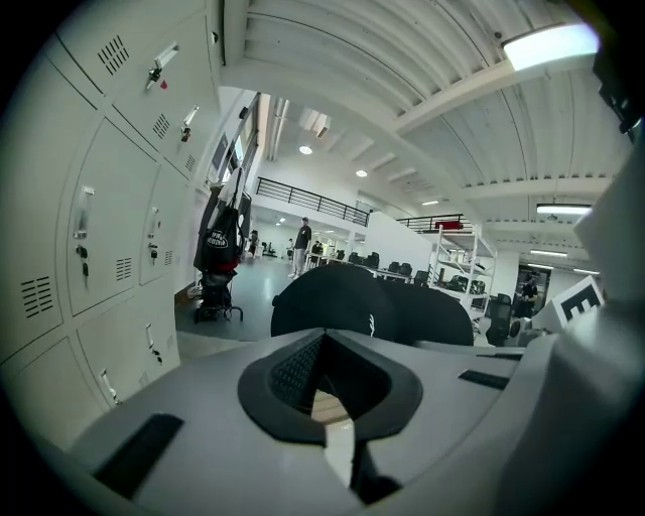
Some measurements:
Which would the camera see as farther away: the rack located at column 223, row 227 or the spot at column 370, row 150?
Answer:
The spot at column 370, row 150.
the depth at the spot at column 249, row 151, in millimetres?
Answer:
Around 4376 mm.
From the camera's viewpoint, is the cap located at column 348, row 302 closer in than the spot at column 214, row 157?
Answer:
Yep.
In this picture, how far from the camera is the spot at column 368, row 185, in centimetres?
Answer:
Around 772.4 cm.
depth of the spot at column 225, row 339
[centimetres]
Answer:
Around 110.7 cm.
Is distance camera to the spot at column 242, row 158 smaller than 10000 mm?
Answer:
Yep.
